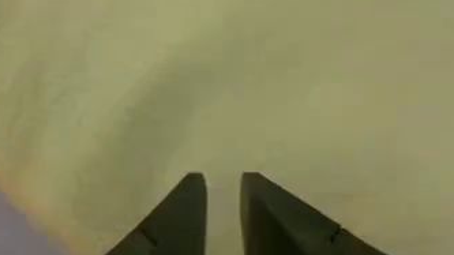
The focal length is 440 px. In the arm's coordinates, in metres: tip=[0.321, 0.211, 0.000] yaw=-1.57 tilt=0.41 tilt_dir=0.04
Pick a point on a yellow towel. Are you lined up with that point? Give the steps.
Yellow towel: at (325, 26)
Where the gripper would land: (218, 182)
Gap right in the picture ≈ 0.030 m
Gap up in the picture ≈ 0.044 m
Picture right, in the arm's axes = (cos(yaw), sin(yaw)) = (cos(-1.57), sin(-1.57)) = (0.001, -1.000)
Picture up, in the arm's axes = (-sin(yaw), cos(yaw)) = (1.000, 0.001)
Move = gap right × picture right + gap up × picture up = 0.030 × (0.001, -1.000) + 0.044 × (1.000, 0.001) = (0.044, -0.030) m
Target = tip + move = (0.321, 0.211) + (0.044, -0.030) = (0.365, 0.181) m
Length of the move = √(0.044² + (-0.030)²) = 0.053 m
Lined up (within 0.02 m)? 0.053 ≥ 0.02, so no
